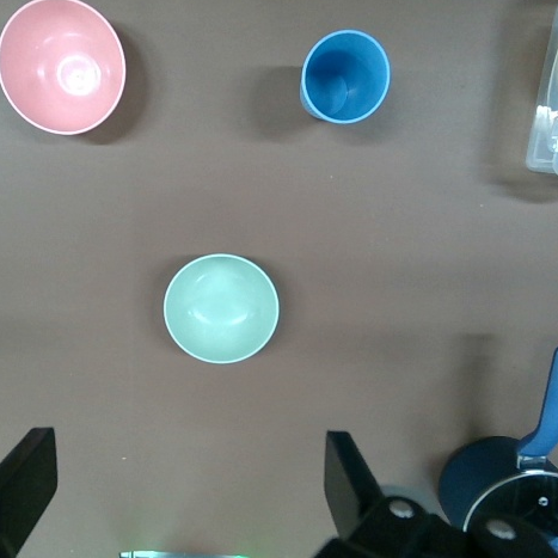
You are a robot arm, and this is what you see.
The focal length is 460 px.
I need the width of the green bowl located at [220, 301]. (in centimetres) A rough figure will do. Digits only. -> 14
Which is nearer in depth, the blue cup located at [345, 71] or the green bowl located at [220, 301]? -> blue cup
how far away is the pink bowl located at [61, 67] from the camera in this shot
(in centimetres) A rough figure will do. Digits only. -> 52
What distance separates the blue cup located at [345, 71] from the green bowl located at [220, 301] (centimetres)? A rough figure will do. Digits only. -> 30
